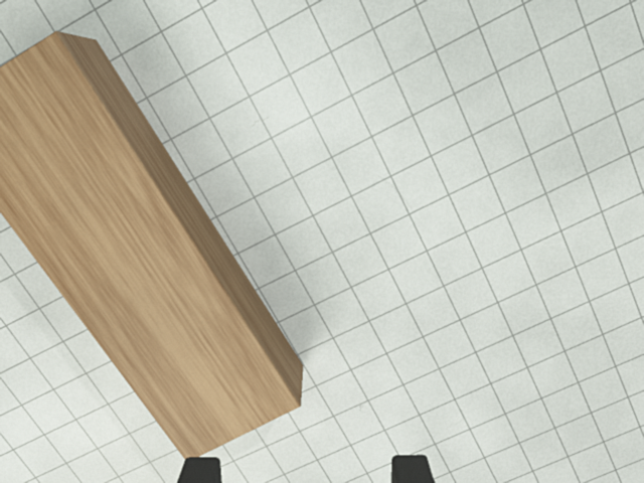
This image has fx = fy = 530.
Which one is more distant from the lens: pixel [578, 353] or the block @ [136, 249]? pixel [578, 353]
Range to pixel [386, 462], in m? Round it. 0.18
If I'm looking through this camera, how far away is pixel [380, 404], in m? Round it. 0.18
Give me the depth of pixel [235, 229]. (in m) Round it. 0.16
